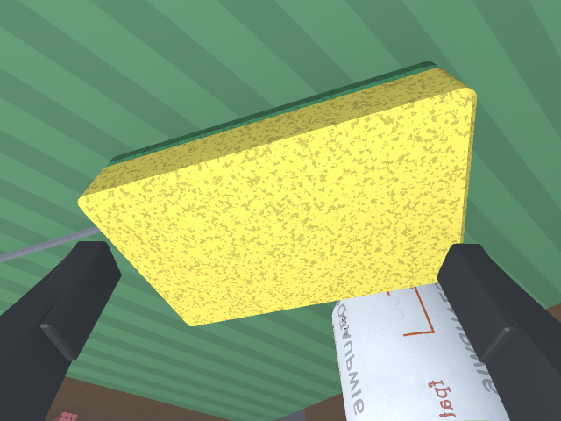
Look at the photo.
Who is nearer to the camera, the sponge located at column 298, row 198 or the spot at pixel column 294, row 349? It looks like the sponge located at column 298, row 198 is nearer.
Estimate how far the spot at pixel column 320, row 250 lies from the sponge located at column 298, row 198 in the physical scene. Estimated: 2.3 cm.
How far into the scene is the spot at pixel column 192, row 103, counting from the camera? Close to 9.6 cm.
